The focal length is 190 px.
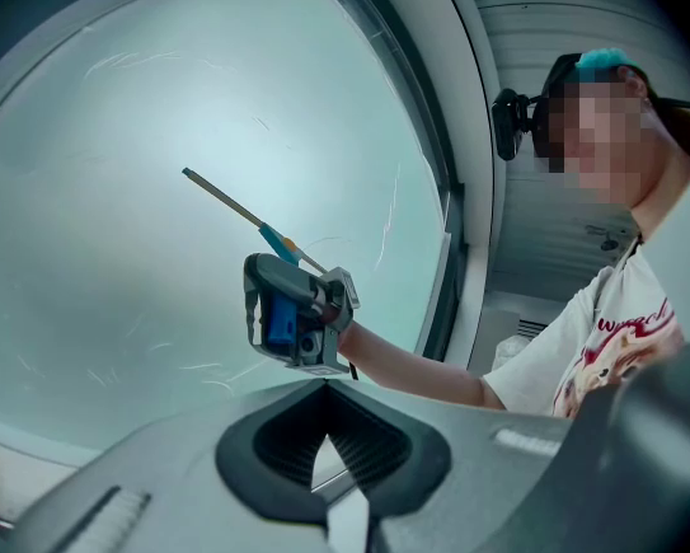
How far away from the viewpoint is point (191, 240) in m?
0.20

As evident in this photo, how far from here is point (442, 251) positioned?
4.344 feet

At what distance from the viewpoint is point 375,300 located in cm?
60.3

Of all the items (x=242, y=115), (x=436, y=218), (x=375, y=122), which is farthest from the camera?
(x=436, y=218)

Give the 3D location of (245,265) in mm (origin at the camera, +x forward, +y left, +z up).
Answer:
(172, 97, 12)

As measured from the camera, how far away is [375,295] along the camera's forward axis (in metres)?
0.60

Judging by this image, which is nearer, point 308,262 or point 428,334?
point 308,262

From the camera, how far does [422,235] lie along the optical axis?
929mm

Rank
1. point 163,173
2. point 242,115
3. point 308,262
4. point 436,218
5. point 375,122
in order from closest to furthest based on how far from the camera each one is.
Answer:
point 163,173 < point 242,115 < point 308,262 < point 375,122 < point 436,218

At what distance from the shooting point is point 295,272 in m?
0.20

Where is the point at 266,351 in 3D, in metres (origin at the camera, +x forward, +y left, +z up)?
(0.198, 0.089, -0.086)

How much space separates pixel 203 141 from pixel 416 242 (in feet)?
2.77

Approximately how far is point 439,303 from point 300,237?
1.16m

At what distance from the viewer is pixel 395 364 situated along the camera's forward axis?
27.4cm

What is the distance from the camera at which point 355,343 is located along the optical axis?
273 mm

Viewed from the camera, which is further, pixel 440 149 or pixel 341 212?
pixel 440 149

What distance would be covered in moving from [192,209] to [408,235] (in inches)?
29.02

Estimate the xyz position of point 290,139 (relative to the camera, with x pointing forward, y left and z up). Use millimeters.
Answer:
(287, 91, 244)

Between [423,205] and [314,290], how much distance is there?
0.88 m

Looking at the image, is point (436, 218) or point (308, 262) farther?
point (436, 218)

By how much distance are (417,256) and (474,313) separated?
1.50 meters

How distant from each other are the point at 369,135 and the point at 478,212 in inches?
69.00

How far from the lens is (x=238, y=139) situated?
0.22m
